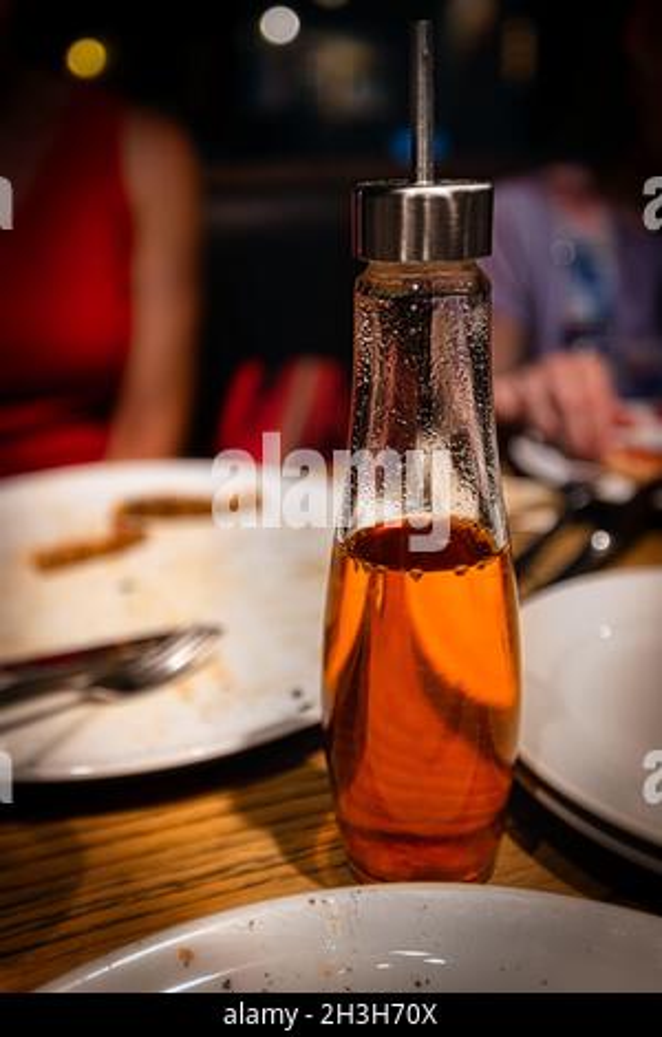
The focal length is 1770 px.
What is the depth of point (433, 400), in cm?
58.2
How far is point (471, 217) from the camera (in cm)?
54.6
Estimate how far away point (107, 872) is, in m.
0.622
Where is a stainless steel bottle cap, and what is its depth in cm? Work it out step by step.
Position in the image: (422, 221)
Edges: (354, 223), (490, 219)
Size in pixels = sqrt((490 - 354)^2 + (223 - 219)^2) = 136 px
True size: about 4.2 cm
Distance from the camera = focal length * true size / size in pixels = 1770 * 4.2 / 136 = 54.7 cm
